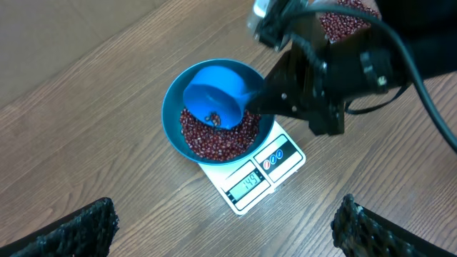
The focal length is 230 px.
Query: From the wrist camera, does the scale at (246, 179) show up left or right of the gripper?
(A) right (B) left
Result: A
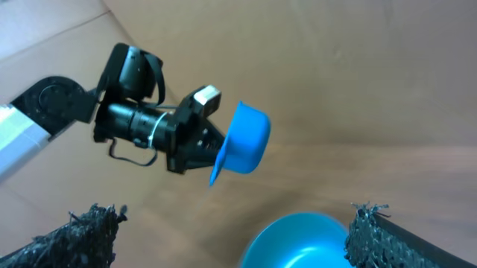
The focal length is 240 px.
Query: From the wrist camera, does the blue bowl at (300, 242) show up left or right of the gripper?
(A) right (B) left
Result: A
